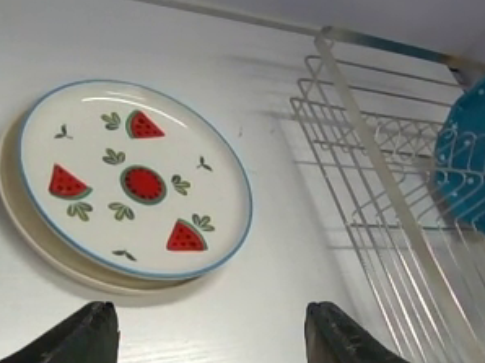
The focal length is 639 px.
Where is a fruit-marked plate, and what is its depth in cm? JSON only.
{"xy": [132, 176], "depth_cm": 53.7}
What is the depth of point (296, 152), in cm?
69.3
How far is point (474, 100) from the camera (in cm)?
73.9
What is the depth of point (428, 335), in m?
0.623
